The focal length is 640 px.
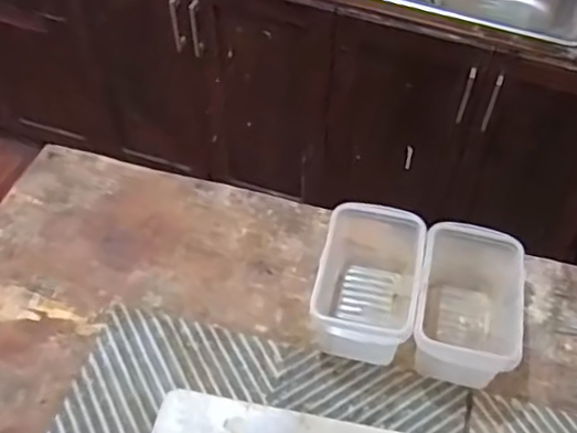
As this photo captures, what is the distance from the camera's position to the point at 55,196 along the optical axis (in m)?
0.85

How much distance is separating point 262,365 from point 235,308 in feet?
0.26

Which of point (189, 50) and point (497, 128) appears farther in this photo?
point (189, 50)

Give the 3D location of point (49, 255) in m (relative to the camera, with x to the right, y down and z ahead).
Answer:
(-0.284, 0.045, 0.802)

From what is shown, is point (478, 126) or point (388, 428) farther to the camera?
point (478, 126)

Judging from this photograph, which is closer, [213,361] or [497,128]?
[213,361]

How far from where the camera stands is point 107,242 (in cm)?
81.2

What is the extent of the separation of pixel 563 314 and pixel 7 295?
63.8 cm

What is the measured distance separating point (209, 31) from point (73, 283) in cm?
89.6

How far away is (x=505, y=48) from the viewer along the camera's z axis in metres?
1.22

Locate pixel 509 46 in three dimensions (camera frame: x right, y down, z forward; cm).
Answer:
(44.0, -33.7, 121.3)

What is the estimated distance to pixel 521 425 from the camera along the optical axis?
2.142 ft

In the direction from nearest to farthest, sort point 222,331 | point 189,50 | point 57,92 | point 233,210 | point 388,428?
1. point 388,428
2. point 222,331
3. point 233,210
4. point 189,50
5. point 57,92

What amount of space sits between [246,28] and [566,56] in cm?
71.2

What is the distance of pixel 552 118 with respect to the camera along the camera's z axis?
4.121 ft

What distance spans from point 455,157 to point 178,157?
806mm

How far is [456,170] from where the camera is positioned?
56.72 inches

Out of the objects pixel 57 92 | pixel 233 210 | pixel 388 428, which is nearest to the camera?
pixel 388 428

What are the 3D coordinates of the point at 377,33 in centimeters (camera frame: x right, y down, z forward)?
(19.1, -38.9, 131.8)

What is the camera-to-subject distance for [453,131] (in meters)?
1.39

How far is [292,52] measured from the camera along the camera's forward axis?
1.44 m

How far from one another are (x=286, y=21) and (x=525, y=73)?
0.53 meters

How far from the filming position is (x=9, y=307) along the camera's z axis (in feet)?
2.46
